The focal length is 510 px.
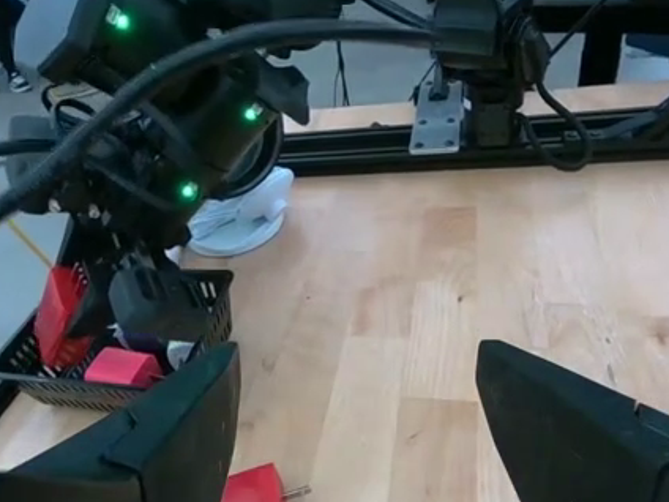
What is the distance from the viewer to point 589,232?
1.403ft

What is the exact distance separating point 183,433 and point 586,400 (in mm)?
59

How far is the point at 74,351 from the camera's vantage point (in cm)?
35.4

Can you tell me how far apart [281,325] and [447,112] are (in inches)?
13.12

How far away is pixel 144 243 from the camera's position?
0.987 feet

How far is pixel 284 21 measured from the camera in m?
0.244

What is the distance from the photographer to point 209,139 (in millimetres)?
278

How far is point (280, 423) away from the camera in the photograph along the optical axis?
12.96 inches

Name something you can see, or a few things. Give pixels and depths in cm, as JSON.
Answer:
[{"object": "pink block", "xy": [123, 367], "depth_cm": 34.0}]

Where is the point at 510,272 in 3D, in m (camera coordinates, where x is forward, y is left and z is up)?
(0.406, -0.137, -0.017)

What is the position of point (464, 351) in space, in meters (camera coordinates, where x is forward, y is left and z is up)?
(0.353, -0.089, -0.069)

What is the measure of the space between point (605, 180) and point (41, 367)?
1.655 ft

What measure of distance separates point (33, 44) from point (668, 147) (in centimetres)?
51.1

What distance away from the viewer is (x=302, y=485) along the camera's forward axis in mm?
294

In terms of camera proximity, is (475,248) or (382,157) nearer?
(475,248)

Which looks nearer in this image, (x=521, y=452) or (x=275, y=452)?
(x=521, y=452)

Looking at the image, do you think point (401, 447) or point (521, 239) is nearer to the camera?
point (401, 447)

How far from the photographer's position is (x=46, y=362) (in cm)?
35.4
